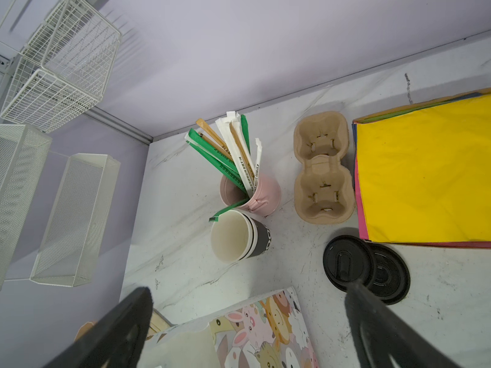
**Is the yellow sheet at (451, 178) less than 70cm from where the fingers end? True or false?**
True

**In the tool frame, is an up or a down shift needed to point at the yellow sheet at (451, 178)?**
Down

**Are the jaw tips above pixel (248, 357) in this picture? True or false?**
True

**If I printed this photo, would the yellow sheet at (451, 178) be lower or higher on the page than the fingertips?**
Higher

